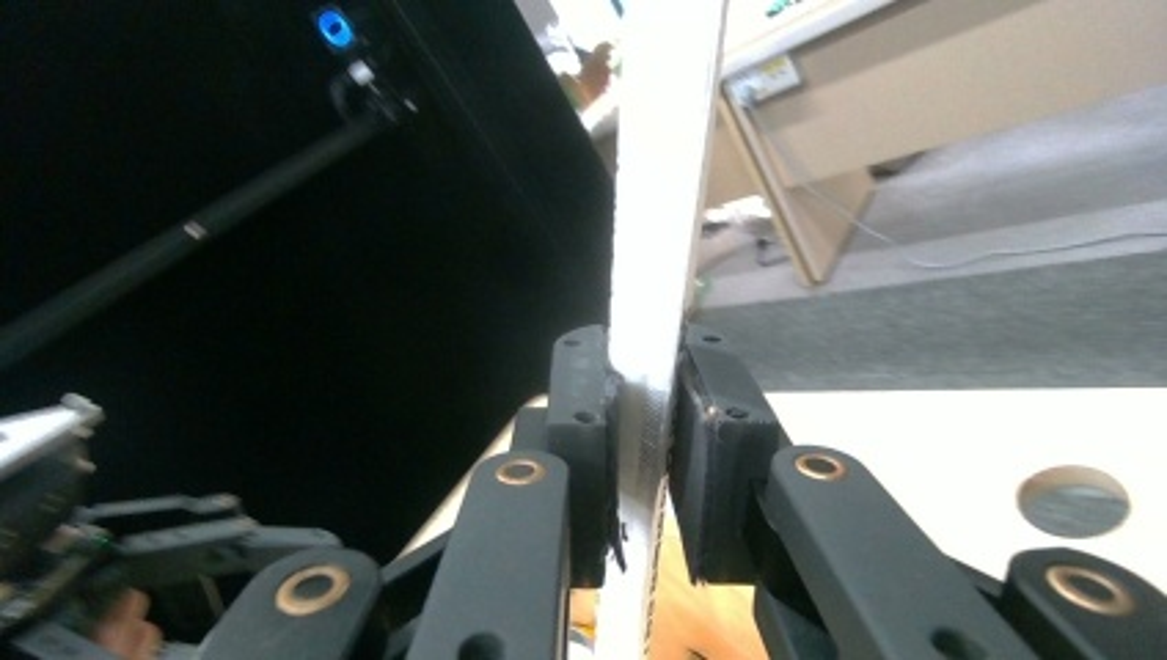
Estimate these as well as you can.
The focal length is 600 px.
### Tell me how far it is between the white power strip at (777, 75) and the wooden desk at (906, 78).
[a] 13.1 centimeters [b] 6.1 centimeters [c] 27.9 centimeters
c

